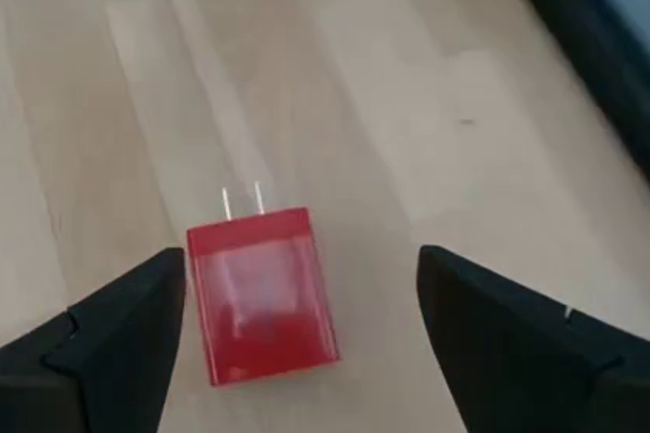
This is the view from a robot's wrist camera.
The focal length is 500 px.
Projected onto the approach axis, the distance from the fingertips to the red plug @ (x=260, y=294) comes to 2.2 in.
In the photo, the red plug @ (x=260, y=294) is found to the left of the gripper.
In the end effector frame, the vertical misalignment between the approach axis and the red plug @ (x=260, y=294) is 1.7 in down.
